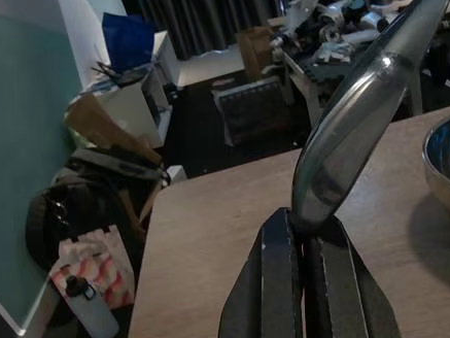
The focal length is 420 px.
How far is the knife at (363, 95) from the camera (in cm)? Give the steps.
True size ≈ 1.2 cm
Endpoints: (341, 82), (394, 114)
Size in the image = √((394 − 341)² + (114 − 82)²) = 62 px
Distance from the camera = focal length × true size ÷ size in the image = 420 × 1.2 ÷ 62 = 8.1 cm
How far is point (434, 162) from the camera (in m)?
0.334
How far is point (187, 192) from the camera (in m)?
0.512
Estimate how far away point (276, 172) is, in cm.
49.7
